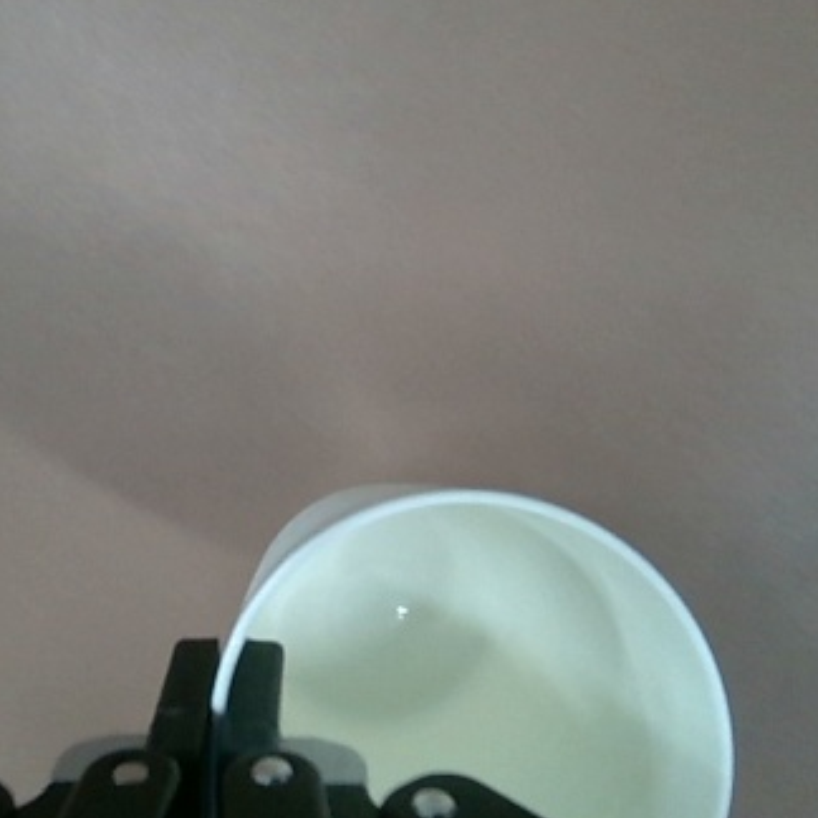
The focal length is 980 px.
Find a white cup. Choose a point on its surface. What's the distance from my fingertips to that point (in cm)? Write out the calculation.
Where the fingertips would meet: pixel (224, 731), depth ≈ 16.4 cm
White cup: pixel (475, 634), depth ≈ 20.4 cm
Forward = object depth - fingertip depth = 20.4 - 16.4 = 4.0 cm
Right of the fingertips ≈ 5.0 cm
Down from the fingertips ≈ -0.5 cm
Straight-line distance = √(forward² + right² + down²) = √(4.0² + 5.0² + (-0.5)²) = 6.4 cm
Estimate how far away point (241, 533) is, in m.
0.29
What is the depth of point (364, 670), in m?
0.21
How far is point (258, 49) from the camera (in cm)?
27.6
